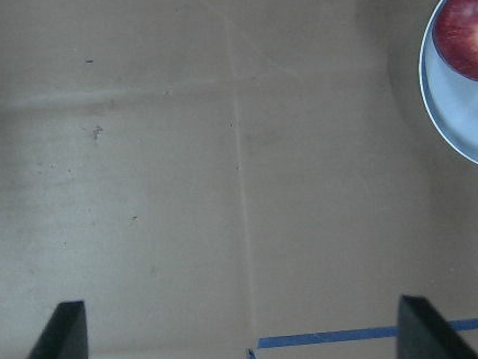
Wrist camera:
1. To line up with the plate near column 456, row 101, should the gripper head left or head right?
Right
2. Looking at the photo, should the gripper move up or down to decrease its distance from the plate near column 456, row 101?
Up
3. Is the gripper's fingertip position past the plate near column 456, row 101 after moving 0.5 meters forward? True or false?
True
